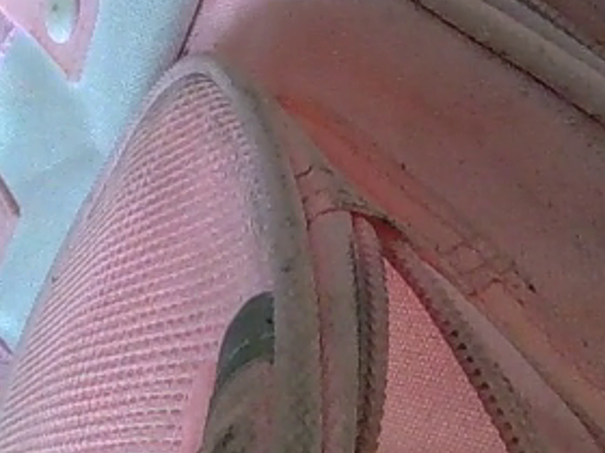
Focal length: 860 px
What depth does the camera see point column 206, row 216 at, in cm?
11.5 cm
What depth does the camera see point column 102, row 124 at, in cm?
17.7 cm
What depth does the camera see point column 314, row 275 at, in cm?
9.4 cm
